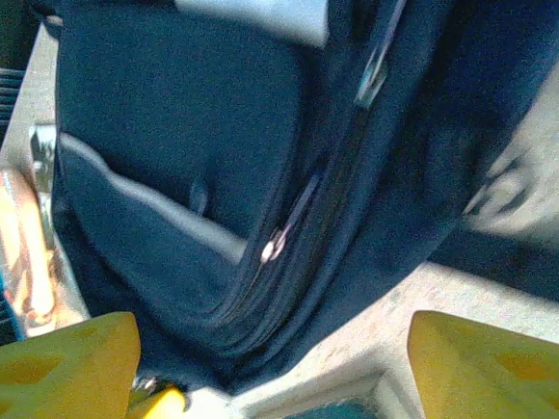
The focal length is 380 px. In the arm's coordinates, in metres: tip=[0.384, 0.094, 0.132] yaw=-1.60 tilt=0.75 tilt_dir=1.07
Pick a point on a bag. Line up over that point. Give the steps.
Bag: at (237, 214)
Going straight down, the gripper lands at: (429, 234)
Gap right in the image: about -0.069 m
Gap up in the image: about 0.012 m
Image right, in the arm's axes = (cos(yaw), sin(yaw)) = (cos(-1.60), sin(-1.60)) = (-0.029, -1.000)
Image up, in the arm's axes = (-sin(yaw), cos(yaw)) = (1.000, -0.029)
Move = gap right * image right + gap up * image up = -0.069 * (-0.029, -1.000) + 0.012 * (1.000, -0.029) = (0.014, 0.069) m
New position = tip + move = (0.384, 0.094) + (0.014, 0.069) = (0.398, 0.163) m
Distance to move = sqrt(0.014^2 + 0.069^2) = 0.070 m
Lined up before moving (within 0.02 m)? 0.070 >= 0.02, so no
